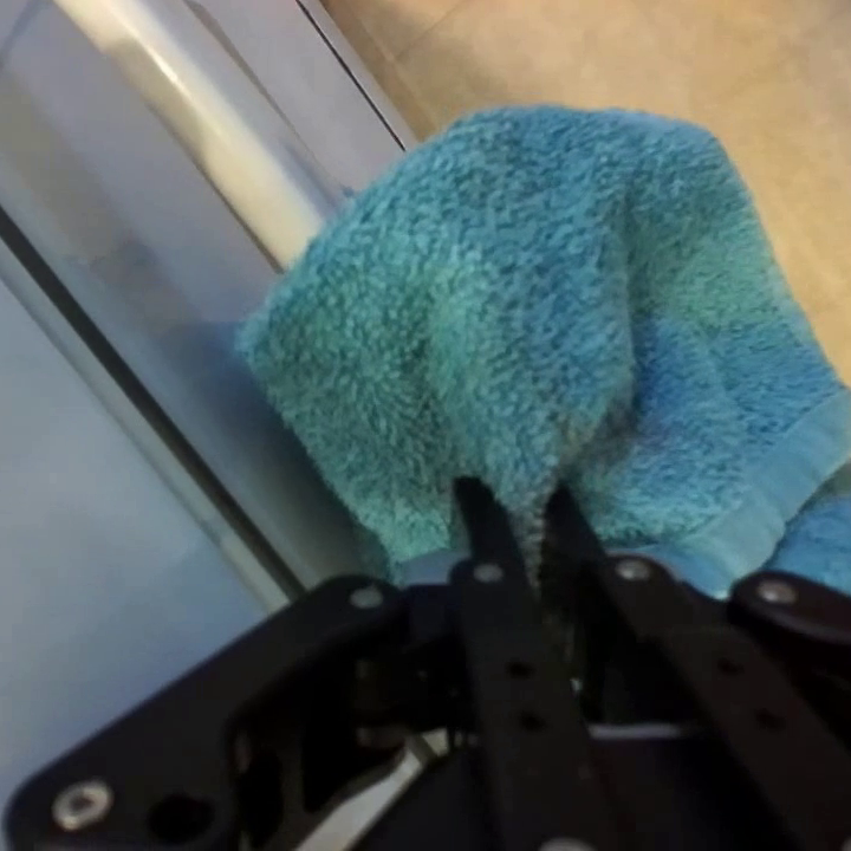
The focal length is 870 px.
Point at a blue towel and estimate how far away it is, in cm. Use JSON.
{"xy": [541, 309], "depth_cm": 15.7}
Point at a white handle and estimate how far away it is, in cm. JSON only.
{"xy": [193, 117], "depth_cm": 16.8}
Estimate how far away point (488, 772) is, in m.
0.08
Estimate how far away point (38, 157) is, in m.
0.20
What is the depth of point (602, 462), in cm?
16.0
